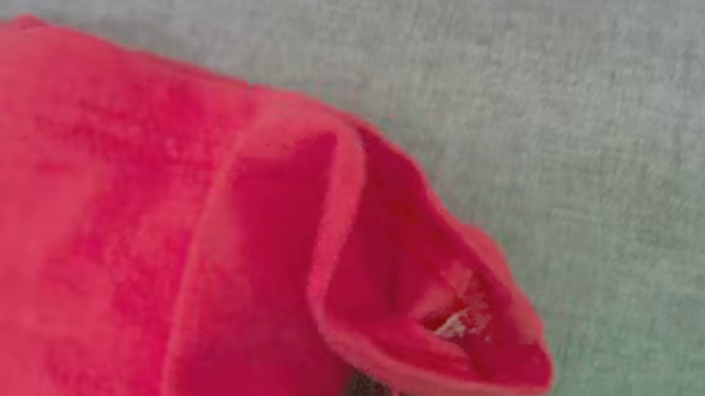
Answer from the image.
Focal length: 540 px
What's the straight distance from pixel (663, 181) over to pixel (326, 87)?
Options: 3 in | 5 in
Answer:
3 in
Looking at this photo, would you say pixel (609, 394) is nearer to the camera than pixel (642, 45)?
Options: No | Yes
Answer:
Yes
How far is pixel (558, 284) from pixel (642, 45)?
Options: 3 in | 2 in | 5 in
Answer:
3 in
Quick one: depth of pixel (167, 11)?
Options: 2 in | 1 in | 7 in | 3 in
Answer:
7 in
